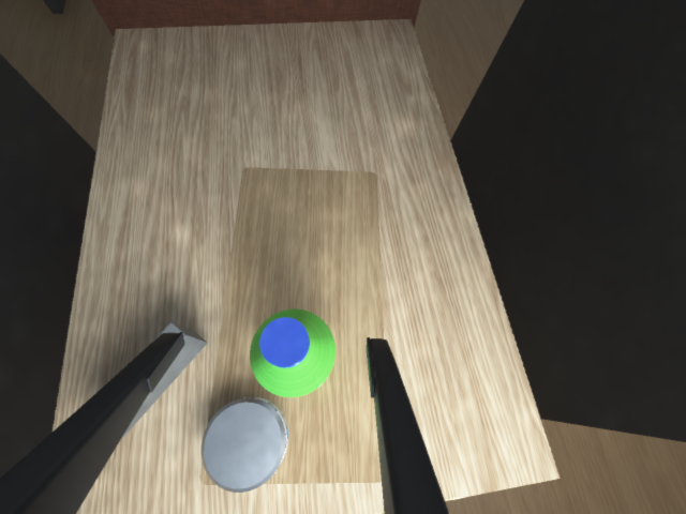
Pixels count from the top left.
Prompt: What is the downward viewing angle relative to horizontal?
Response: 68 deg

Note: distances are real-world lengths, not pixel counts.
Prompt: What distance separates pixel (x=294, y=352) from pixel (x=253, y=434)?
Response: 0.191 meters

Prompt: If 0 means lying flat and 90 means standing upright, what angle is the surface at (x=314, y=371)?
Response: 63 deg

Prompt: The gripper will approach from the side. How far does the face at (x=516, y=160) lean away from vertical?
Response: 0 deg

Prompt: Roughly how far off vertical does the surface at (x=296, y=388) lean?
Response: 27 deg

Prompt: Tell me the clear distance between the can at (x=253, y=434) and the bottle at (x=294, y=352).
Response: 0.021 meters

